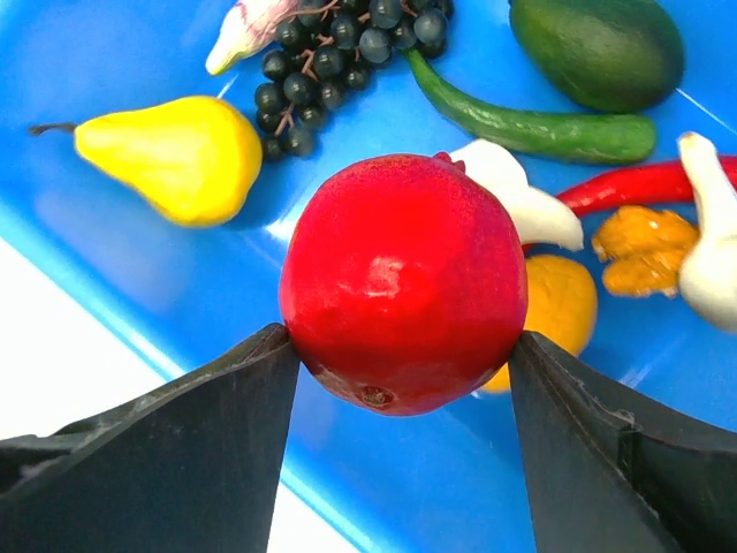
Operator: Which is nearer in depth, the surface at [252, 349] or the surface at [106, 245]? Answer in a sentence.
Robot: In the depth comparison of the surface at [252, 349] and the surface at [106, 245], the closer one is the surface at [252, 349].
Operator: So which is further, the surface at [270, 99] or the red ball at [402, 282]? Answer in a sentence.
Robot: In terms of distance to the camera, between the surface at [270, 99] and the red ball at [402, 282] the larger belongs to the surface at [270, 99].
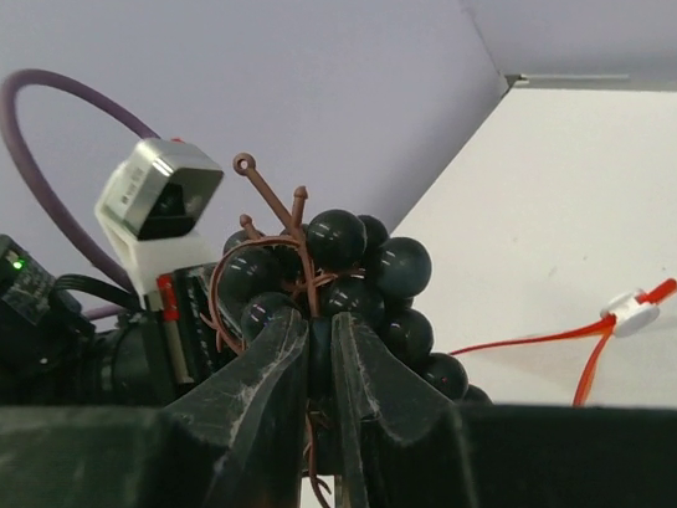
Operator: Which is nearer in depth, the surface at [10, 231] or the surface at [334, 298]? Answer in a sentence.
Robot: In the depth comparison of the surface at [10, 231] and the surface at [334, 298], the closer one is the surface at [334, 298].
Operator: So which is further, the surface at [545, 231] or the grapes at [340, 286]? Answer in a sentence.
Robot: In terms of distance to the camera, between the surface at [545, 231] and the grapes at [340, 286] the larger belongs to the surface at [545, 231].
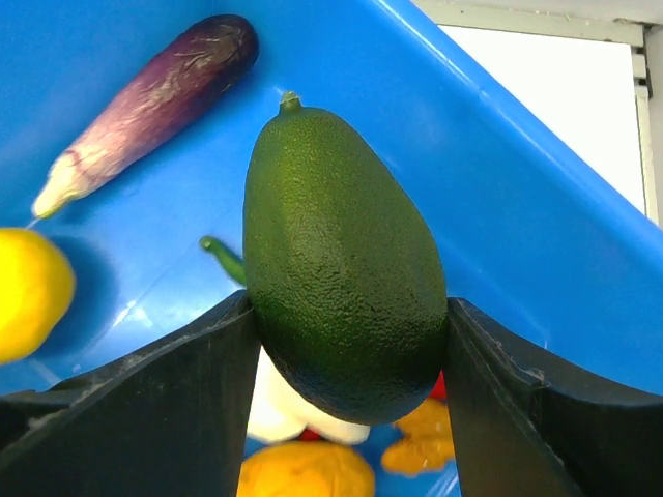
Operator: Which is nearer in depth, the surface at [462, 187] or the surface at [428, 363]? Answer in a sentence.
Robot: In the depth comparison of the surface at [462, 187] and the surface at [428, 363], the closer one is the surface at [428, 363].
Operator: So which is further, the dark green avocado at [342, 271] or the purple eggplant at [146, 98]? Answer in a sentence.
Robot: In terms of distance to the camera, between the dark green avocado at [342, 271] and the purple eggplant at [146, 98] the larger belongs to the purple eggplant.
